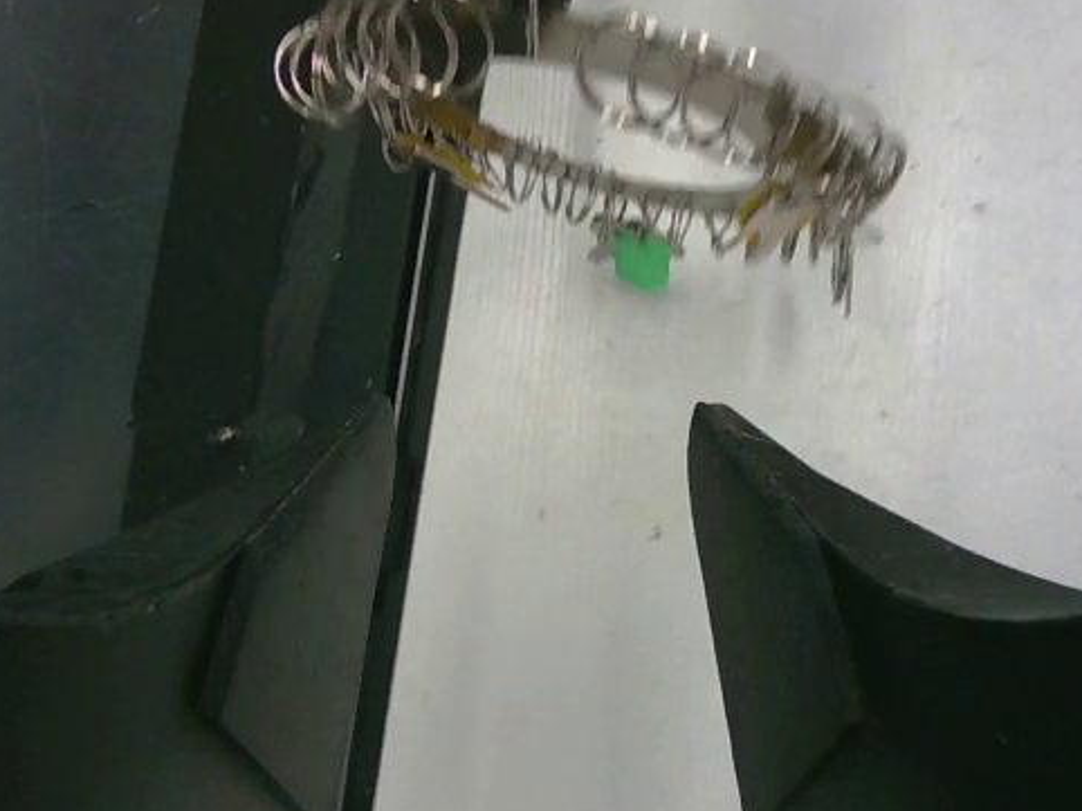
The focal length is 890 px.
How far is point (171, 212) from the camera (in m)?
0.445
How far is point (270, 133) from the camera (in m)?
0.438
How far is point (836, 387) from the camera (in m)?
0.366
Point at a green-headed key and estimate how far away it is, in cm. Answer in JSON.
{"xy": [638, 259], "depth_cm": 38.3}
